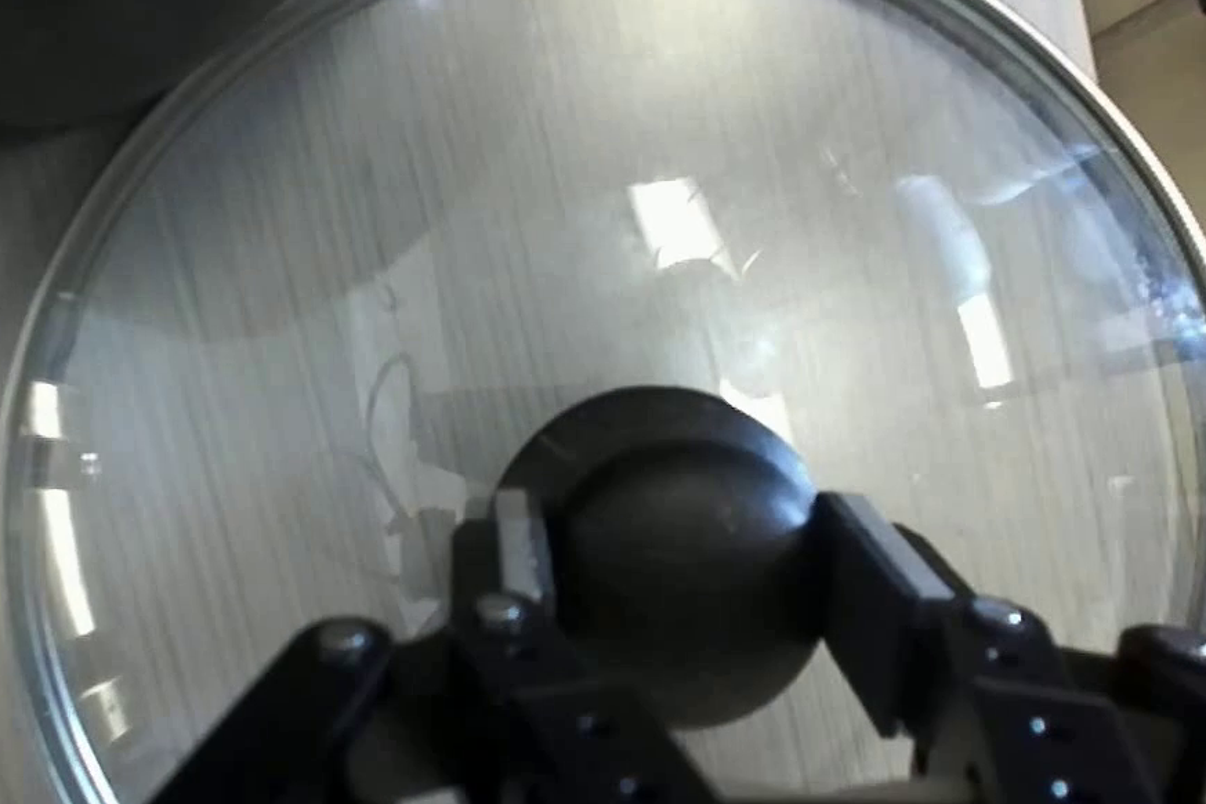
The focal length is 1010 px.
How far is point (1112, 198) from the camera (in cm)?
20.2
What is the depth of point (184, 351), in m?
0.20
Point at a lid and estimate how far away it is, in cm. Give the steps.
Position in the image: (730, 169)
Edges: (8, 435), (1191, 225)
Size in pixels = √((1191 - 8)² + (435 - 225)²) = 1201 px
True size ≈ 23.7 cm
Depth = focal length · true size / size in pixels = 1010 · 23.7 / 1201 = 19.9 cm
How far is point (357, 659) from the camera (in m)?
0.11
